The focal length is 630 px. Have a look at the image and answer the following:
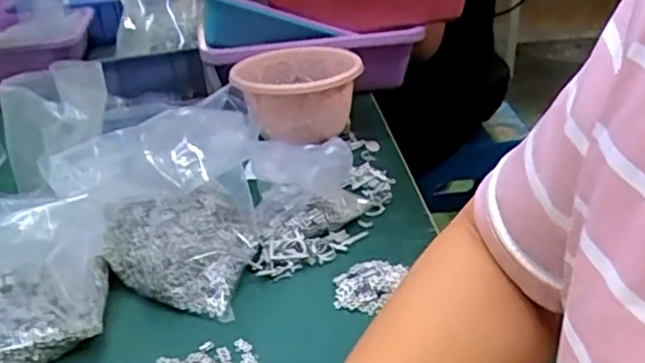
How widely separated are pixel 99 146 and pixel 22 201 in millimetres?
75

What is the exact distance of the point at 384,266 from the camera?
50.1cm

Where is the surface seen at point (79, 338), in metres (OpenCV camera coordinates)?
(-0.171, 0.110, 0.444)

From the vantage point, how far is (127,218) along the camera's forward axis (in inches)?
21.48

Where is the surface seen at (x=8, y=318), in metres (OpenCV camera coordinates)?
(-0.219, 0.095, 0.440)

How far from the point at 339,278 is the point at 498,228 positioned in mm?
218

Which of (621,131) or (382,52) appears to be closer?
(621,131)

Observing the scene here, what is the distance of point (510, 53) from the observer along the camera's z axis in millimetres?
2398

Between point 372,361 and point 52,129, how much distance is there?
0.374 meters

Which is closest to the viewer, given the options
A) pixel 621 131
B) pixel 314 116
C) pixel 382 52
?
pixel 621 131

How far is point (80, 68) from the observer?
0.544m

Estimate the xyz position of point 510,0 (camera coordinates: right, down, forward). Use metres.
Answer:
(0.631, -0.609, 2.125)

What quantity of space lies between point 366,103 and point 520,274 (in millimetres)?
582

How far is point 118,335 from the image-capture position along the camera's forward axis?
1.499 ft

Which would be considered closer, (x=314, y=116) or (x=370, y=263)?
(x=370, y=263)

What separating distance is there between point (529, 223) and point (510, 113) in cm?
102.5

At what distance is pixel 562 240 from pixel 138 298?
34.4cm

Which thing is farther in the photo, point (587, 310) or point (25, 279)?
point (25, 279)

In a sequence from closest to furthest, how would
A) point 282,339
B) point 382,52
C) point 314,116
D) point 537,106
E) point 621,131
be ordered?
point 621,131, point 282,339, point 314,116, point 382,52, point 537,106

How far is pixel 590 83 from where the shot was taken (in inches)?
10.05

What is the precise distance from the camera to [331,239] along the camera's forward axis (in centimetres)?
54.4

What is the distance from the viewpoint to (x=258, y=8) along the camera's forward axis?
735 millimetres

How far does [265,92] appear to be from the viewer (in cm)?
64.4
